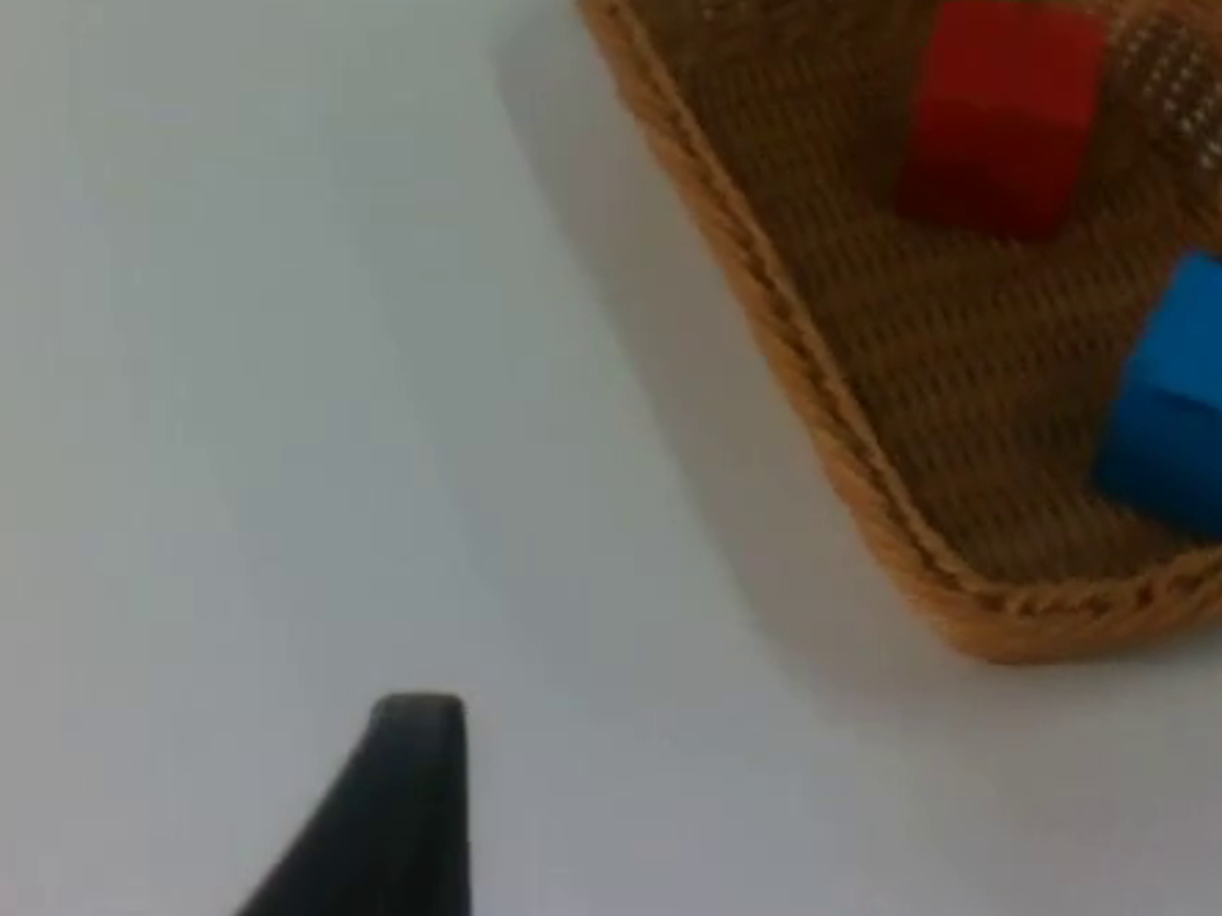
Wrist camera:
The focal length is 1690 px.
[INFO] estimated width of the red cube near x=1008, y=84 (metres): 0.049
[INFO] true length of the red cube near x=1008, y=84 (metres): 0.069
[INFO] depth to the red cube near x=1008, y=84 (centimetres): 48.9
